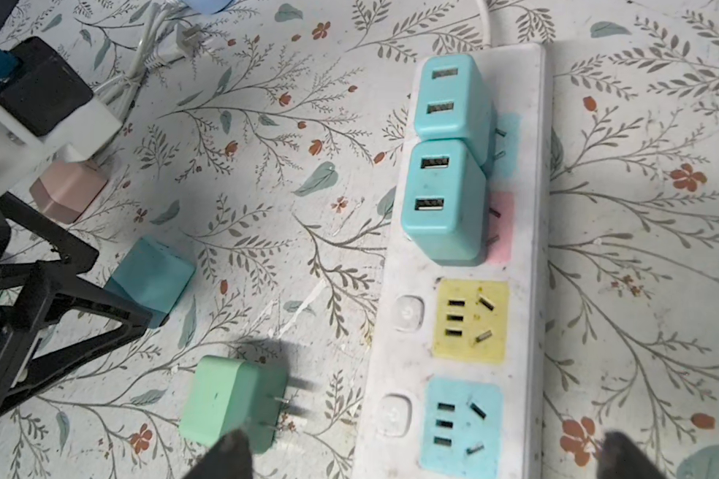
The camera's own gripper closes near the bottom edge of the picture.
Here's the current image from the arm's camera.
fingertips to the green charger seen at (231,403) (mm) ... 198
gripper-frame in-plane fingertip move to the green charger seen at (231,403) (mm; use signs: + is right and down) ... -97, 126
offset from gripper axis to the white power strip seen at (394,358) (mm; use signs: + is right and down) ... -12, 87
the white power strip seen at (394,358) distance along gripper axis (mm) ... 109
